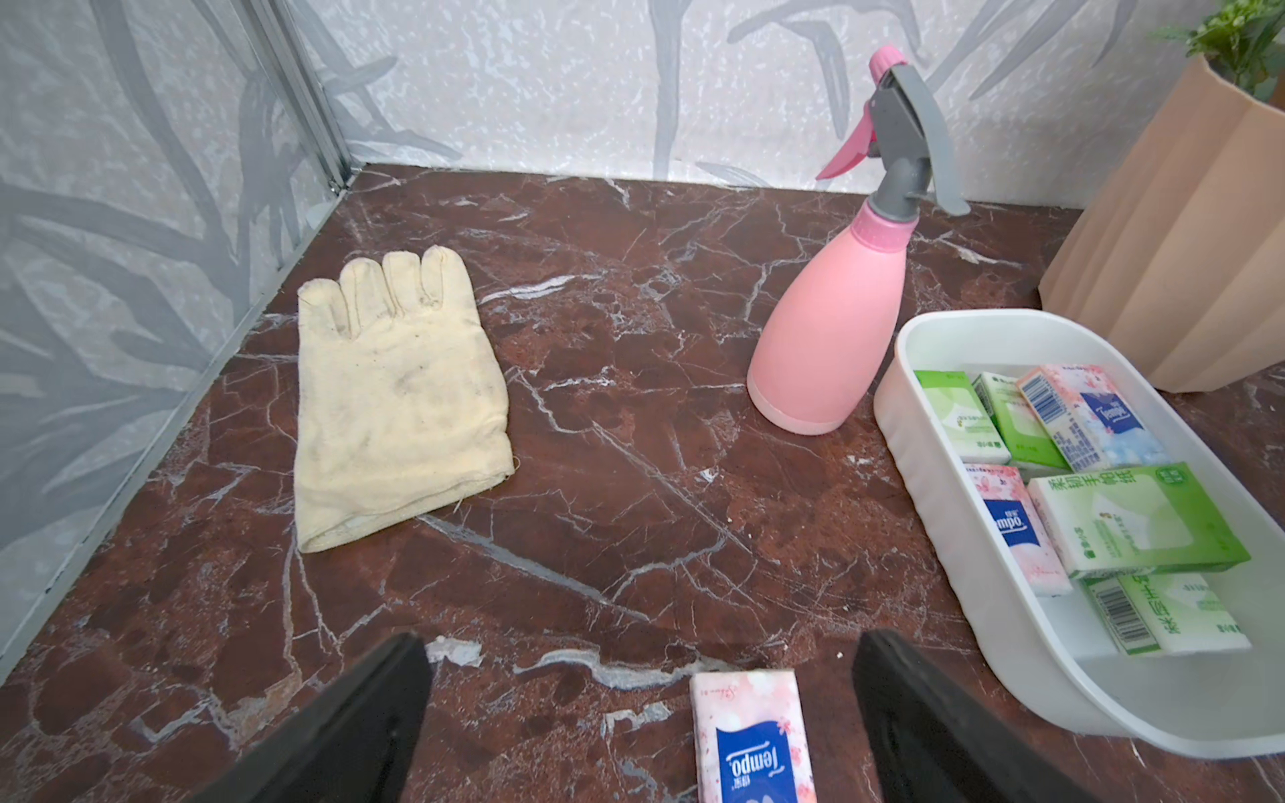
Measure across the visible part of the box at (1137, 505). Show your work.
Actual size ≈ 5.7 cm
Edge pixels: (1134, 468), (1144, 573)
Size in pixels = √((1144 − 1134)² + (573 − 468)²) = 105 px
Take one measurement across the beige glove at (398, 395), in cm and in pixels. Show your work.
Actual size ≈ 14.3 cm
Edge pixels: (299, 409), (504, 381)
Size in pixels = √((504 − 299)² + (409 − 381)²) = 207 px
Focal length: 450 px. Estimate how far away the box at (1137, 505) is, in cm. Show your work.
Depth = focal length × actual size ÷ size in pixels = 450 × 5.7 ÷ 105 = 24.4 cm
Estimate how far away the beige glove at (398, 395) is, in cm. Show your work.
Depth = focal length × actual size ÷ size in pixels = 450 × 14.3 ÷ 207 = 31.1 cm
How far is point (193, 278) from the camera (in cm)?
39.0
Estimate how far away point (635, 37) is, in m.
0.460
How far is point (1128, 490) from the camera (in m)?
0.260
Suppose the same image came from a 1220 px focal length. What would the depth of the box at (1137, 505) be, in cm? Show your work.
Depth = focal length × actual size ÷ size in pixels = 1220 × 5.7 ÷ 105 = 66.2 cm
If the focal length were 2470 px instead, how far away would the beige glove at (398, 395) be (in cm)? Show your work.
Depth = focal length × actual size ÷ size in pixels = 2470 × 14.3 ÷ 207 = 170.6 cm
